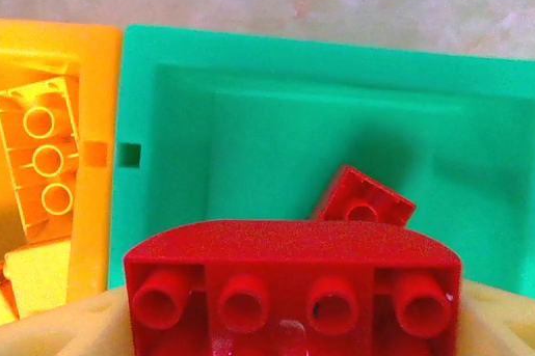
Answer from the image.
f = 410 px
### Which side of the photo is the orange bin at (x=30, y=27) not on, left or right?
Right

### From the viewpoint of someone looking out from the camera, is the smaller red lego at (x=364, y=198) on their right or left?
Right

